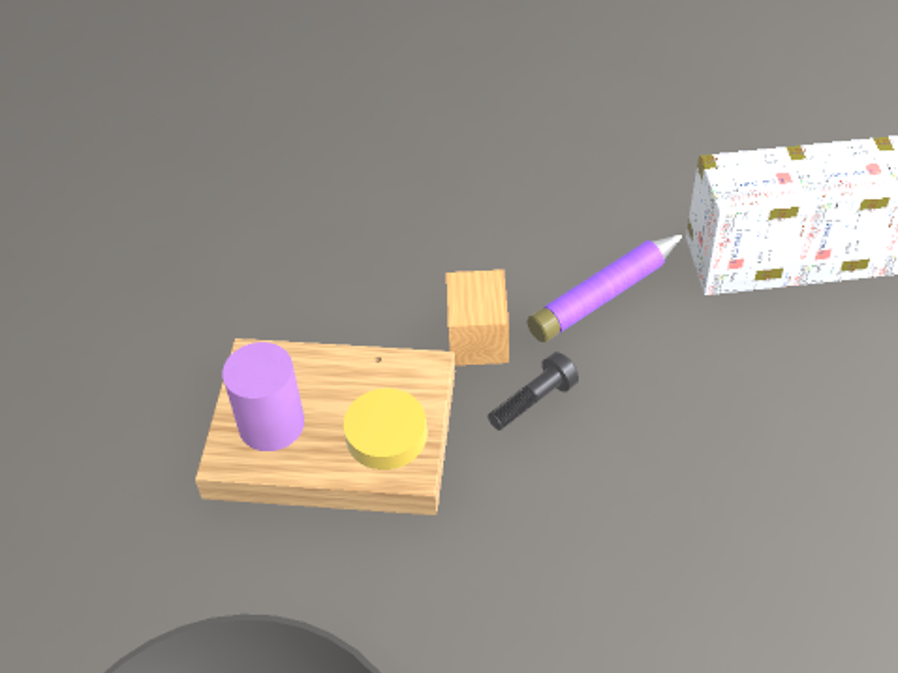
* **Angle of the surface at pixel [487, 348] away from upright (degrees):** 0
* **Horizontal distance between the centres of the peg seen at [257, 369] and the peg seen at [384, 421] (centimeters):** 6.5
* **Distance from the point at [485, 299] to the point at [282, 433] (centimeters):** 14.1
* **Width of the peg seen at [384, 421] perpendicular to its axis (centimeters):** 4.5
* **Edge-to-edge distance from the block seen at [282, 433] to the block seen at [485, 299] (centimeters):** 0.4
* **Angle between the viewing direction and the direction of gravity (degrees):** 38
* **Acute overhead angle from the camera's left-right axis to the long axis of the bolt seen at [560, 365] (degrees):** 41
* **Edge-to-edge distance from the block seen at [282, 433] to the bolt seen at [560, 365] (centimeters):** 2.3
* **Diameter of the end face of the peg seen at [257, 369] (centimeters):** 3.7
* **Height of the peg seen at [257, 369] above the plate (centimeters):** 5.0
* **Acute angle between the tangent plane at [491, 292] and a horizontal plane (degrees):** 0
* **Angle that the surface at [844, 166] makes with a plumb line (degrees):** 90
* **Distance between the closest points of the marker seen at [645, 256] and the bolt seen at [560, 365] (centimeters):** 1.5
